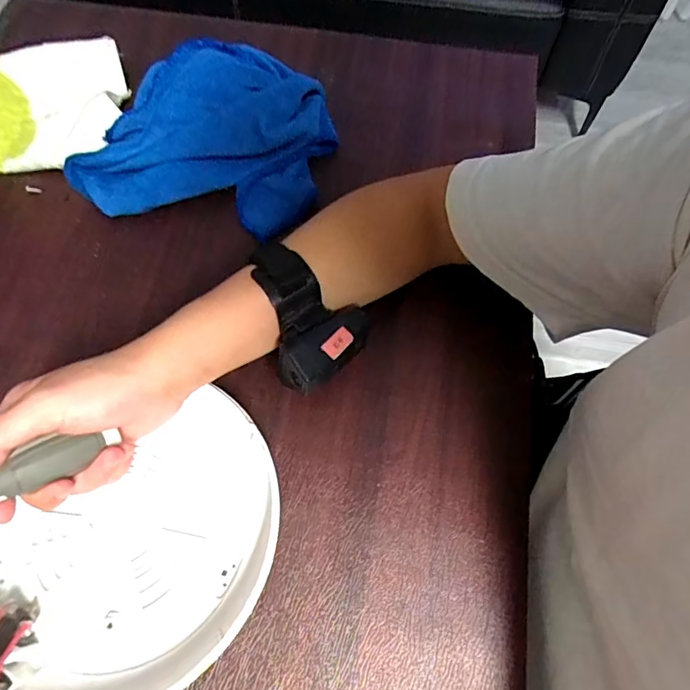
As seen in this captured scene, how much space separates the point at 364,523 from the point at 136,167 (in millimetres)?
344

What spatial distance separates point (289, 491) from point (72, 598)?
145mm

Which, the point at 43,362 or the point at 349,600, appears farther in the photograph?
the point at 43,362

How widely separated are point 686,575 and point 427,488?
0.541 feet

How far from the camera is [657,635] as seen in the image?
209 millimetres

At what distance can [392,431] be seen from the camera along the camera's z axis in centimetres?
35.5

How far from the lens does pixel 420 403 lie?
0.36 meters

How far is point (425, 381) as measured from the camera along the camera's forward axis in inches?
14.60

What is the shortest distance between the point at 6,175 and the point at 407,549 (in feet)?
1.60

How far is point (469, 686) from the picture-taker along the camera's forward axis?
29.3cm

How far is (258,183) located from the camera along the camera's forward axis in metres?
0.43

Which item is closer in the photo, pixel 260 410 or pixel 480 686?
pixel 480 686

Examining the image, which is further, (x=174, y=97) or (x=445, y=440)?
(x=174, y=97)

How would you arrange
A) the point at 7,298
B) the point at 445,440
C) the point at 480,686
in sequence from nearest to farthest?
the point at 480,686
the point at 445,440
the point at 7,298

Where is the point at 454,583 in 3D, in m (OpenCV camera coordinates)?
(0.072, 0.156, 0.315)

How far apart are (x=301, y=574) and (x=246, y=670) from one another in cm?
6.2

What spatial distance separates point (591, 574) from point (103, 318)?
0.39 meters

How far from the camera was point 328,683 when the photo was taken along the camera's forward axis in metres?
0.29

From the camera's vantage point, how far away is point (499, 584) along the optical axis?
1.034ft

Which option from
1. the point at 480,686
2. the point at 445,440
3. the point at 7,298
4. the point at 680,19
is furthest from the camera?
the point at 680,19

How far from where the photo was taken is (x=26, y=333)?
1.261ft

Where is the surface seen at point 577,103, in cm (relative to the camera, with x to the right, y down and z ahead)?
(75.3, -78.2, 156.3)

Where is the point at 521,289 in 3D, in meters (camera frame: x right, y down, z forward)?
(0.121, -0.038, 0.332)
